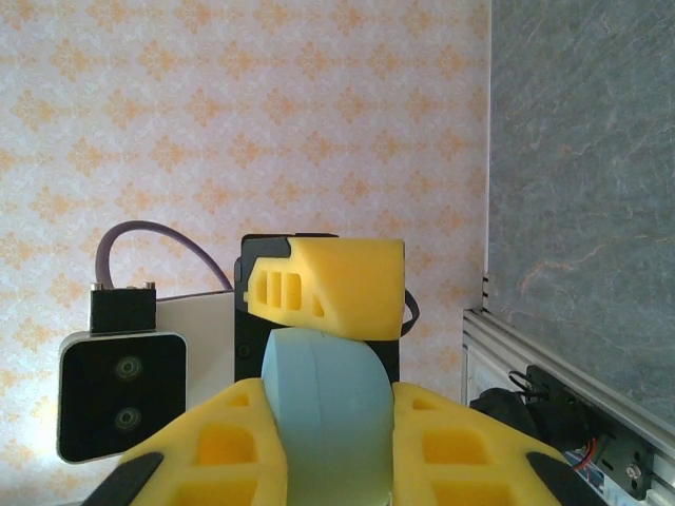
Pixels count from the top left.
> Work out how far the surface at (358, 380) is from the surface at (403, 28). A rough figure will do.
About 754 millimeters.
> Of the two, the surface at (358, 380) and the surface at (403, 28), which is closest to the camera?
The surface at (358, 380).
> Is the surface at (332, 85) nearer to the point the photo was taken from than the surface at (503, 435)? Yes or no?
No.
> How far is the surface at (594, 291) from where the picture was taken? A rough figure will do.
About 490 millimeters.
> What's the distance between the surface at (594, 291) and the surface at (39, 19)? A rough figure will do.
About 851 millimeters.
